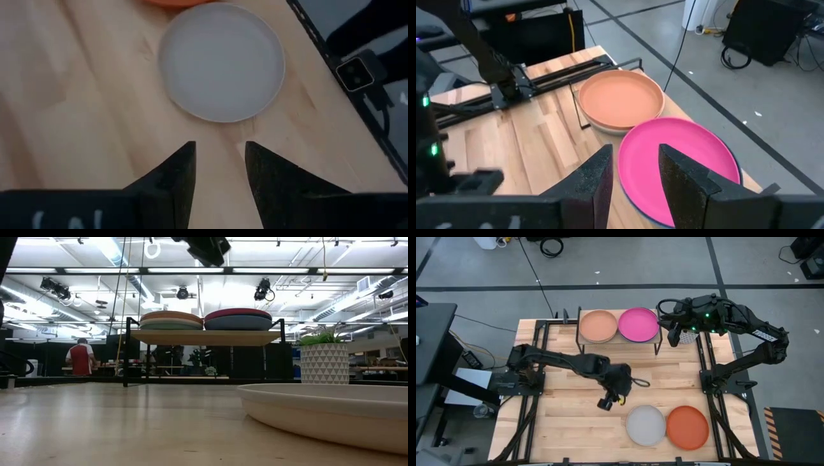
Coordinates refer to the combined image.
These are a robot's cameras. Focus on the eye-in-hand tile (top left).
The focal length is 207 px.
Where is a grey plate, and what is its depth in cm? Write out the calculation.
Location: (222, 60)
Edges: (165, 35), (278, 91)
Apparent size = √((278 − 165)² + (91 − 35)²) = 126 px
Actual size ≈ 19.9 cm
Distance = focal length × actual size ÷ apparent size = 207 × 19.9 ÷ 126 = 32.7 cm
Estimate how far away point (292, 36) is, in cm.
34.6
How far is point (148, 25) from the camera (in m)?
0.33
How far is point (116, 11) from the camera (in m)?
0.33
